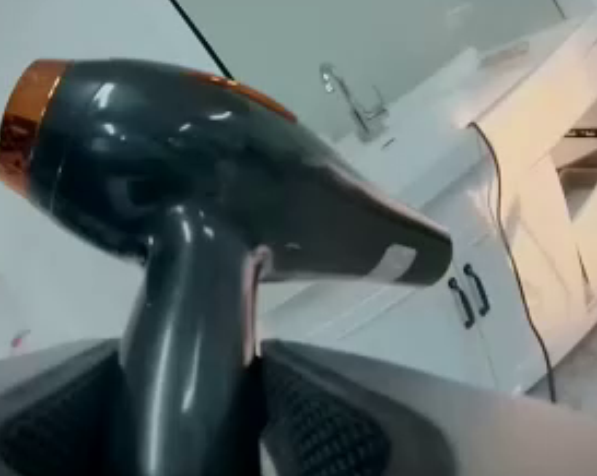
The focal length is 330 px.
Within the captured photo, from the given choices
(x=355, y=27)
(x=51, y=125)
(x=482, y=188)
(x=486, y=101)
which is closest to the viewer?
(x=51, y=125)

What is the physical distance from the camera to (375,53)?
1104 mm

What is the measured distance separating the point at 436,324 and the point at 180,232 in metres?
0.64

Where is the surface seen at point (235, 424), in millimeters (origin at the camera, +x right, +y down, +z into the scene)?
(-16, 57, 96)

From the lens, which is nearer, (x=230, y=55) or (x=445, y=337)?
(x=445, y=337)

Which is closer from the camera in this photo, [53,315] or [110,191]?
[110,191]

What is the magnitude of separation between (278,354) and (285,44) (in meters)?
1.15

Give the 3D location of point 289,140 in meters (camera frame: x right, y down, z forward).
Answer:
(-0.002, -0.034, 0.116)

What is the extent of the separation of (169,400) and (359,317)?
0.54m

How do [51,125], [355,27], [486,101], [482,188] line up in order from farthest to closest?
[355,27]
[486,101]
[482,188]
[51,125]

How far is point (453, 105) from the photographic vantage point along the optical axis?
0.94 metres

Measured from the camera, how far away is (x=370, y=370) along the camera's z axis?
96 millimetres

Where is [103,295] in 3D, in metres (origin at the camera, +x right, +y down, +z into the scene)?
(-0.625, 0.217, 0.973)

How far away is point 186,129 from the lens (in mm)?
97

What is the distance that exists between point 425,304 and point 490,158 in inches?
10.81

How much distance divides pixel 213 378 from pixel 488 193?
61.7cm

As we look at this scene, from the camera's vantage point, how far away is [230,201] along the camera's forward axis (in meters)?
0.11

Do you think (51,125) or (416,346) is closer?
(51,125)

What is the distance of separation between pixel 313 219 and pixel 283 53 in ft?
3.58

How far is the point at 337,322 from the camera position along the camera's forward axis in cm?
59.2

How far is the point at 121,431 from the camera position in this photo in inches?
3.36

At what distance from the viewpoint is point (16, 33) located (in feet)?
2.23

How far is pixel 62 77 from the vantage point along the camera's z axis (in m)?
0.08
